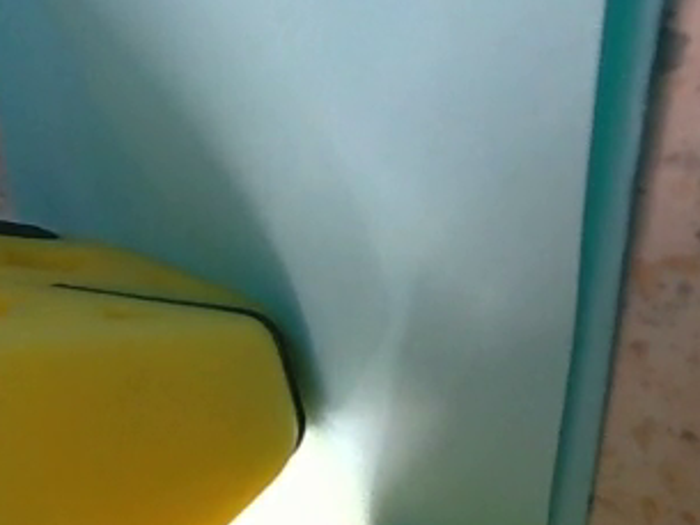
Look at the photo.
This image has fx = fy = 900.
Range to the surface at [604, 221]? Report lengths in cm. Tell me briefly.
6 cm, roughly.
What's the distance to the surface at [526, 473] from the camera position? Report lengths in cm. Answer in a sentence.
It's roughly 7 cm from the lens.
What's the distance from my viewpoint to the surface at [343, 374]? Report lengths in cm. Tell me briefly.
Somewhere near 9 cm.
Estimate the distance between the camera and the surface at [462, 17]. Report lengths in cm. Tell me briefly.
Somewhere near 6 cm.
